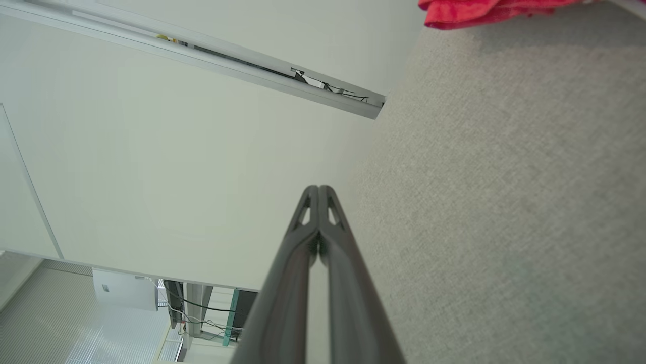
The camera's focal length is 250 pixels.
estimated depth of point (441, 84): 9 inches
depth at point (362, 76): 25 inches
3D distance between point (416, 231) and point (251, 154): 24 inches
